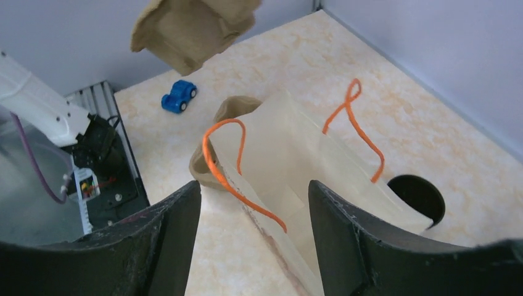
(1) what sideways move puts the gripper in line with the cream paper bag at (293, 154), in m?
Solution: Right: 0.052 meters.
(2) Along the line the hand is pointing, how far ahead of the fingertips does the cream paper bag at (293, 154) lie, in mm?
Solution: 177 millimeters.
